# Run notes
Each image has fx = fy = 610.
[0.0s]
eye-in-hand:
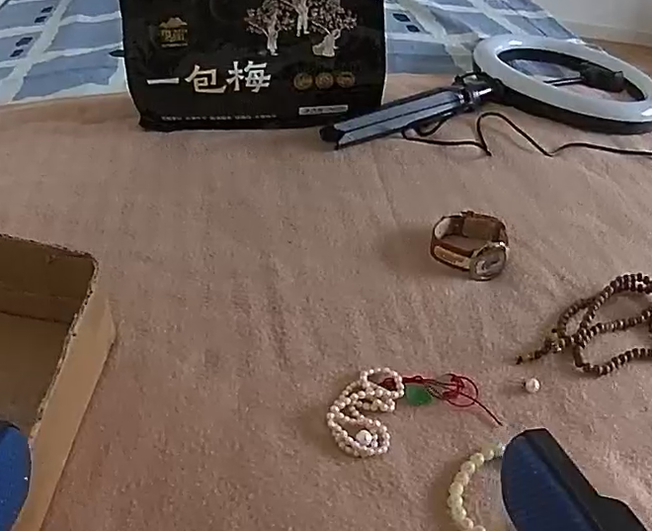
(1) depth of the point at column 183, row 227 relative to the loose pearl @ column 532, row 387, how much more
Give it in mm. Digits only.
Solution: 103
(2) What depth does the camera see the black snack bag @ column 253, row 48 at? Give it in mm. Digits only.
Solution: 521
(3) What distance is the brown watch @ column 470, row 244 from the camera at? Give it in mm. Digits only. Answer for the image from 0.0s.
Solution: 455
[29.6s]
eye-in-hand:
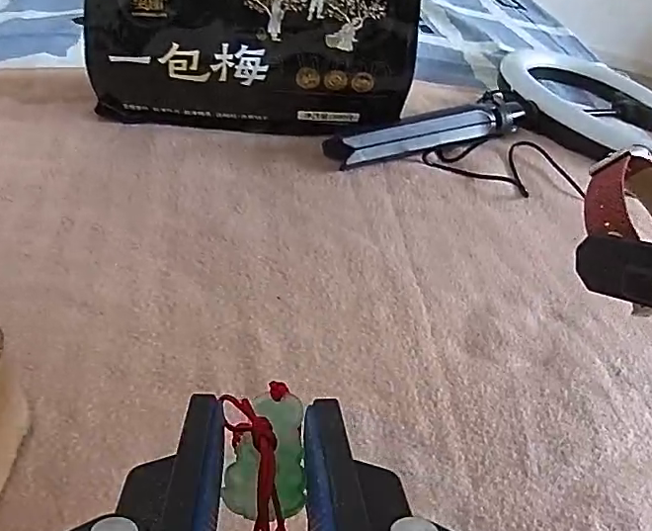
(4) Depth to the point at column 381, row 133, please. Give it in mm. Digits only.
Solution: 431
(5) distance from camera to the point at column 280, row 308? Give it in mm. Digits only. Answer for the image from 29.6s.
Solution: 321
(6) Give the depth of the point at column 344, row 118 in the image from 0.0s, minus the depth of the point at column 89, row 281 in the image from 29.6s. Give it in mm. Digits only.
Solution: 261
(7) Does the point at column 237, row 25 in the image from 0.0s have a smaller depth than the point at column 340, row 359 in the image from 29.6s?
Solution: No.
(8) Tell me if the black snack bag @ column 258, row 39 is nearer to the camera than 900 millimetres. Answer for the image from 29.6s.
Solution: Yes.
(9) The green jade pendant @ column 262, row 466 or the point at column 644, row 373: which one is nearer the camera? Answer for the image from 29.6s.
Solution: green jade pendant @ column 262, row 466
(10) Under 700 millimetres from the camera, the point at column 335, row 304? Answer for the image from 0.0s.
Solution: Yes.
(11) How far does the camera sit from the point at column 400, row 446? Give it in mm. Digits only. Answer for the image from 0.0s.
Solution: 320
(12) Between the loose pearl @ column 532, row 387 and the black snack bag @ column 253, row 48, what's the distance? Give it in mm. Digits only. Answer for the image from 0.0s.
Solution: 368
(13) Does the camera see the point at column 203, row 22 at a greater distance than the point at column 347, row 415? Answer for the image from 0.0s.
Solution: Yes.
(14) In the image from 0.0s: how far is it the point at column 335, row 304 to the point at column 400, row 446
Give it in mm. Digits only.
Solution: 112
